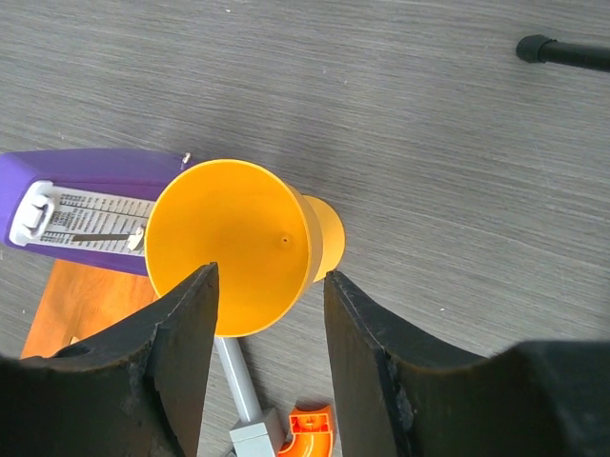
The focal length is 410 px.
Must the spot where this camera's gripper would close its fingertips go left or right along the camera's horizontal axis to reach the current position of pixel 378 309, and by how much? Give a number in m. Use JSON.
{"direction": "right", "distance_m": 0.032}

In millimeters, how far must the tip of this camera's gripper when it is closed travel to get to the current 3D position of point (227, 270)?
114

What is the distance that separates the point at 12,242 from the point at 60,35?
0.331 metres

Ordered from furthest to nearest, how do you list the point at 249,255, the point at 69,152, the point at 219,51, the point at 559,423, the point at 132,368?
the point at 219,51 > the point at 249,255 > the point at 69,152 > the point at 132,368 > the point at 559,423

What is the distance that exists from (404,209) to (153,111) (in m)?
0.249

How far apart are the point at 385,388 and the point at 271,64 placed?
34.5 centimetres

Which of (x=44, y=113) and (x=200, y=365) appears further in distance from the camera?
(x=44, y=113)

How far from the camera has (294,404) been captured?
0.350m

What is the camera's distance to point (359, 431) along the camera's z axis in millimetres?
85

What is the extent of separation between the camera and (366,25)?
34.6cm

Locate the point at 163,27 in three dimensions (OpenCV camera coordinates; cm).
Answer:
(-13.6, -19.4, 38.6)

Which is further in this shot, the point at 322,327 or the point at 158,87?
the point at 158,87

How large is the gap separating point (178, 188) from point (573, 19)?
12.33 inches

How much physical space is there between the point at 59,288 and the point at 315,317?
0.810 ft

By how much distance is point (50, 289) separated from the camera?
1.249 feet

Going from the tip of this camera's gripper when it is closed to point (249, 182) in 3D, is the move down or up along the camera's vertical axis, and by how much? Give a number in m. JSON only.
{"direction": "up", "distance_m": 0.042}

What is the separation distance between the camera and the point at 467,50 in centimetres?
32.9

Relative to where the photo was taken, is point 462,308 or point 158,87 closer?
point 462,308

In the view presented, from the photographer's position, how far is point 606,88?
30.9cm

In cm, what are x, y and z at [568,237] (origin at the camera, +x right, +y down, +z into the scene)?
(19.1, 0.7, 31.2)

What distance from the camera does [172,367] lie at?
0.083 m

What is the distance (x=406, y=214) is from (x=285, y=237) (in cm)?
10.5

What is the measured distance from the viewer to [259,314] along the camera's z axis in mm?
207

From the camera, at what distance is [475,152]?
0.326 meters

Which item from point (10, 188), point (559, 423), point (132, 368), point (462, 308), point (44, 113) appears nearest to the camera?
point (559, 423)

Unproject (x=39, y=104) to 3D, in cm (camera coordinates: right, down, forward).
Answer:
(-28.0, -13.2, 41.4)

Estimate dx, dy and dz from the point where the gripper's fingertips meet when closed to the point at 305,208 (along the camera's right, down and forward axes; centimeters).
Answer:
(1.4, -2.7, 5.0)
